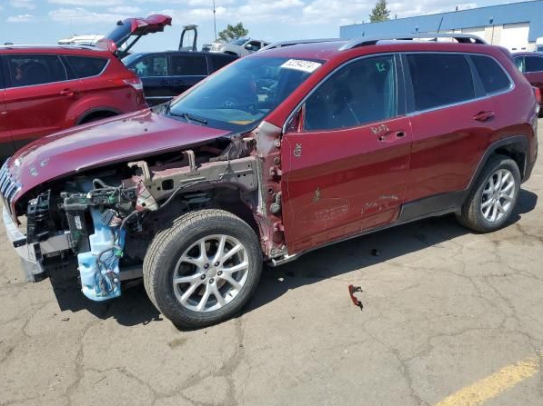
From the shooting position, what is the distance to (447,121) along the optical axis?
384 centimetres

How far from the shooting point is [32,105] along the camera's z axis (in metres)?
6.61

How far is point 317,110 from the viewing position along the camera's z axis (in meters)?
3.28

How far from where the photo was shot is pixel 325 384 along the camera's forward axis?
8.58 feet

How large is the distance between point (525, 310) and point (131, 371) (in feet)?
8.85

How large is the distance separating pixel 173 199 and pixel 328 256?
5.44 ft

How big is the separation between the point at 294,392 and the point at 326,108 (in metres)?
1.90

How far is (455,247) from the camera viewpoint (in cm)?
437

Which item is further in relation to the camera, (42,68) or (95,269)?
(42,68)

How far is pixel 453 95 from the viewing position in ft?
13.0

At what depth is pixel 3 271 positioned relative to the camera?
3.99m

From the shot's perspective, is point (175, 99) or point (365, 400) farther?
point (175, 99)

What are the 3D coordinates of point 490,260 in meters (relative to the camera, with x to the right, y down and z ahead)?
(1.93, 0.50, 4.09)

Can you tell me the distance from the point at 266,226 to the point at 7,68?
535 centimetres

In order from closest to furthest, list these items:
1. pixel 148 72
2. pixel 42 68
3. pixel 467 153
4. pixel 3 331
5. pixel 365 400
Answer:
1. pixel 365 400
2. pixel 3 331
3. pixel 467 153
4. pixel 42 68
5. pixel 148 72

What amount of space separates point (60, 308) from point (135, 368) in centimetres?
99

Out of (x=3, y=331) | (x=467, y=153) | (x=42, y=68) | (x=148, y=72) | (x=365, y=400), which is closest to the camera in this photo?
(x=365, y=400)

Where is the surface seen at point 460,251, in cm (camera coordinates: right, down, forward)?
(174, 44, 429)

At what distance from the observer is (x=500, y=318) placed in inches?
126

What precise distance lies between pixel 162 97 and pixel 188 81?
68 cm

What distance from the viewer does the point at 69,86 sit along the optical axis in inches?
268

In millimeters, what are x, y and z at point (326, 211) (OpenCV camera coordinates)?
(403, 59, 3376)

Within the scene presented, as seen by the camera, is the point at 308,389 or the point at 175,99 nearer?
the point at 308,389
